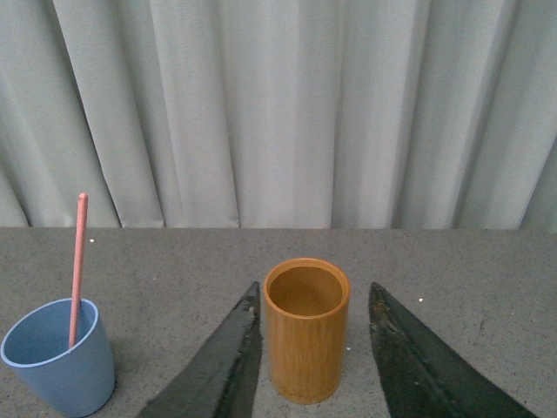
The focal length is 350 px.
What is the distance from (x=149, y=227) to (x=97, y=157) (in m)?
0.15

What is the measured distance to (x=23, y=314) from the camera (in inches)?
18.60

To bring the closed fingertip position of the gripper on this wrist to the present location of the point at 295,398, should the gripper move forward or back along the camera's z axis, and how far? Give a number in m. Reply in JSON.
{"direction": "forward", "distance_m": 0.251}

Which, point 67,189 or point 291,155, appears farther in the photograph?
point 67,189

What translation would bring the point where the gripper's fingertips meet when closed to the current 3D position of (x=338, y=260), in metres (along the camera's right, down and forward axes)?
(0.086, 0.053, 0.453)

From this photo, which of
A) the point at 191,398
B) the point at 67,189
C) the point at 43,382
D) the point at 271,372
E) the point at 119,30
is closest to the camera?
the point at 191,398

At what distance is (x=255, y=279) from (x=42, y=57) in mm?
446

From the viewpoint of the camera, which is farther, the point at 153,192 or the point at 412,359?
the point at 153,192

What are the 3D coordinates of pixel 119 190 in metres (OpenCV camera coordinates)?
(-0.276, -0.040, 0.597)

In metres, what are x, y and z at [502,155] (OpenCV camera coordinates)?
(0.390, -0.101, 0.599)

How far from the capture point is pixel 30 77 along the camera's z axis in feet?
1.66

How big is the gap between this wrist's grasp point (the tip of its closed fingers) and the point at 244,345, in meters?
0.03

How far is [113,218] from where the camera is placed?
0.64 m

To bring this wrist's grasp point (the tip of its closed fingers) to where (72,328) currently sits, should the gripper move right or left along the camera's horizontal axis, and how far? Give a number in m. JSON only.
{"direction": "left", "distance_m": 0.205}

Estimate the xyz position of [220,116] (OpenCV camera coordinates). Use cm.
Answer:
(-9.0, -15.0, 53.6)

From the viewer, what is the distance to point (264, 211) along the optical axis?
0.64 meters

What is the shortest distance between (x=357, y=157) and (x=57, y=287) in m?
0.52

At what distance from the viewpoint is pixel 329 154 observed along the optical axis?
574mm

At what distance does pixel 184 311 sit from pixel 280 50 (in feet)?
1.27

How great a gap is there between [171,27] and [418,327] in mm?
502

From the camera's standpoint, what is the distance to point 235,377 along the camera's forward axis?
6.7 centimetres

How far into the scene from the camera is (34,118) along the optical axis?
0.54 meters

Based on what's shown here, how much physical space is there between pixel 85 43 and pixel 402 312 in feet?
1.80

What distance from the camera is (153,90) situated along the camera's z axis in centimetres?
53.8

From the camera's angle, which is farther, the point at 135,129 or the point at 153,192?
the point at 153,192

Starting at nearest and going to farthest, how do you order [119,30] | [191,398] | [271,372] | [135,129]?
1. [191,398]
2. [271,372]
3. [119,30]
4. [135,129]

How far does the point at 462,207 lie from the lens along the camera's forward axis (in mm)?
660
